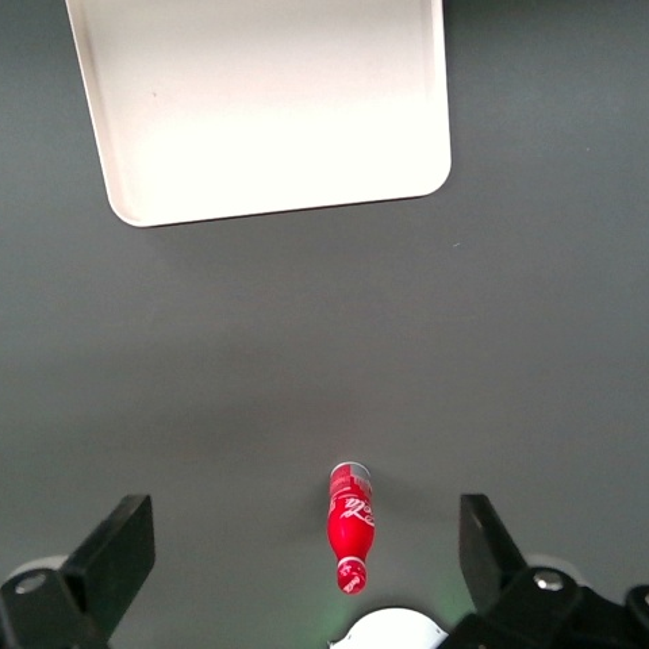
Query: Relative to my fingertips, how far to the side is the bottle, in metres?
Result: Right 0.028 meters.
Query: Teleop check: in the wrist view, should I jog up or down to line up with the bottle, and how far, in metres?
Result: Down 0.211 meters.
